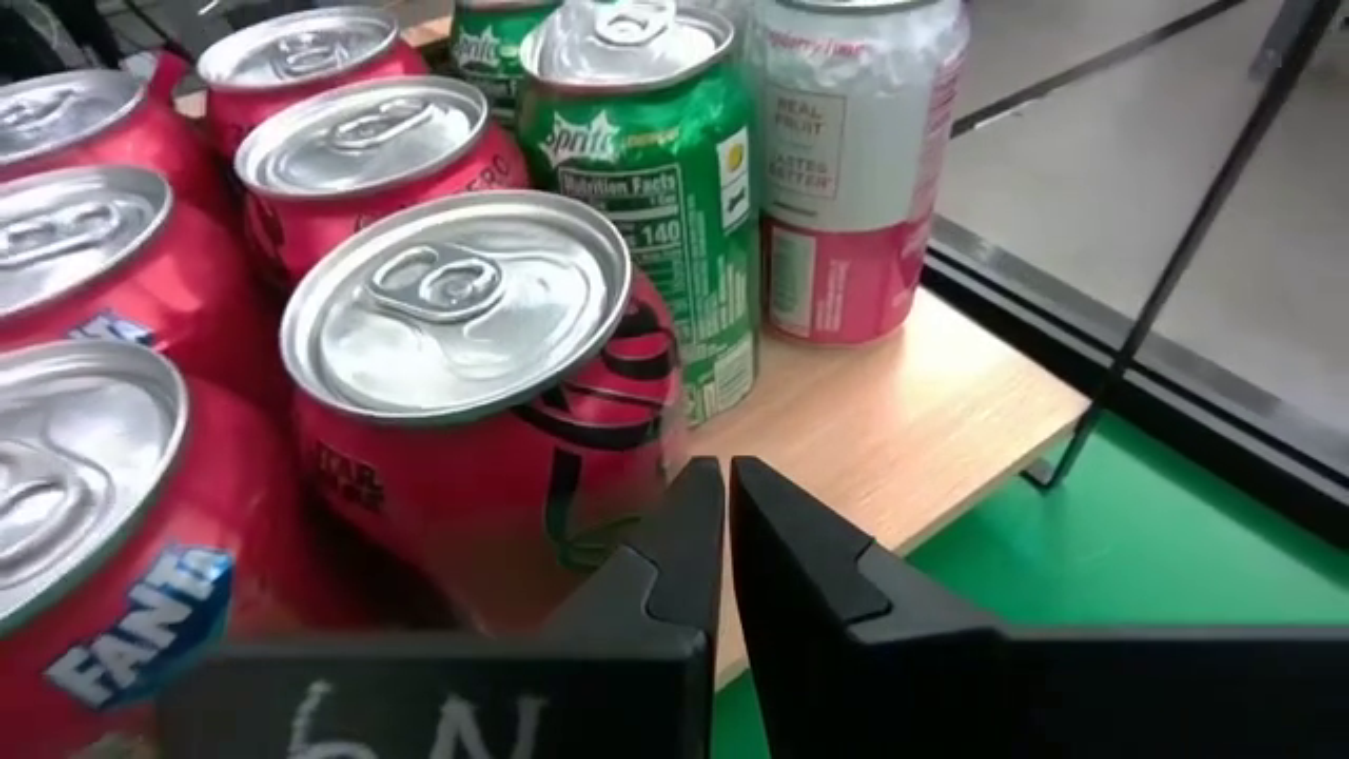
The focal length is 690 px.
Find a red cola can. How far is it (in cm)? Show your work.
Position in the image: (479, 351)
Edges: (352, 521), (625, 248)
Span in the image = sqrt((625 - 352)^2 + (521 - 248)^2) = 386 px
True span: about 6.2 cm
Depth = focal length * true span / span in the image = 690 * 6.2 / 386 = 11.1 cm
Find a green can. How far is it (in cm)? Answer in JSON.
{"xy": [490, 62], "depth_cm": 20.2}
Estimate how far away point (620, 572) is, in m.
0.068
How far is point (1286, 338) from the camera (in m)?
1.443
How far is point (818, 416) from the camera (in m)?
0.236
